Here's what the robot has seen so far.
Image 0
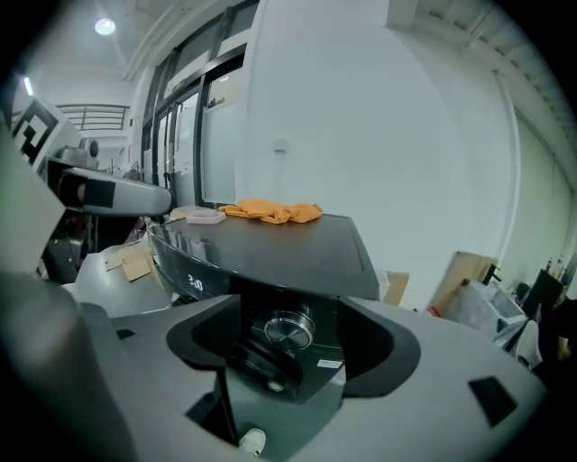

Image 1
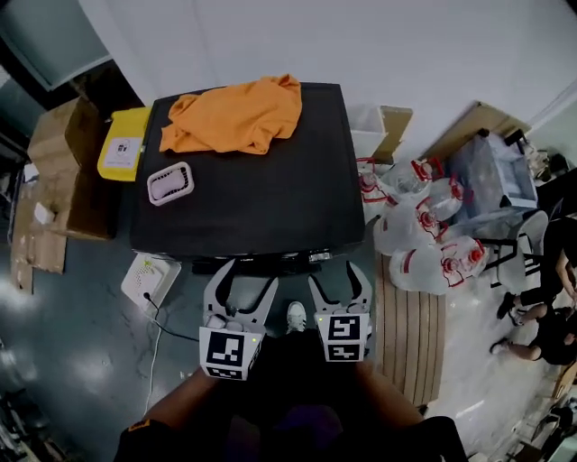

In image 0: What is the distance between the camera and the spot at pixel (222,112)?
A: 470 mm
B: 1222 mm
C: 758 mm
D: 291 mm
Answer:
B
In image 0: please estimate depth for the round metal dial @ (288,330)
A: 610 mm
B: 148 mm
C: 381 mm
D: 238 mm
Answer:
B
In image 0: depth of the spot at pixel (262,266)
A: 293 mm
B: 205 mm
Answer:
B
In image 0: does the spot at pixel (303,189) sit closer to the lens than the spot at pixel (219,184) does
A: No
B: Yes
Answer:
B
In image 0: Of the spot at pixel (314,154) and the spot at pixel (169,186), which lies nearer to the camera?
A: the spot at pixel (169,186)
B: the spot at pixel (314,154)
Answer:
B
